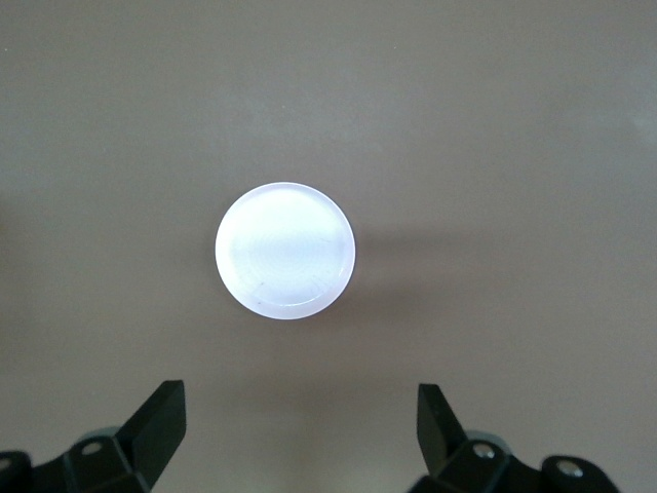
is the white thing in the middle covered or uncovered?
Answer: uncovered
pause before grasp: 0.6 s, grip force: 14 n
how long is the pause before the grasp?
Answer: the pause is 0.6 s.
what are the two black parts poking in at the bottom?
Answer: gripper fingers
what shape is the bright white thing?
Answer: it's round, like a circle.
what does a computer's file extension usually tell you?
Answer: the type of file
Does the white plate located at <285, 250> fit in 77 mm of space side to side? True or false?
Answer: false
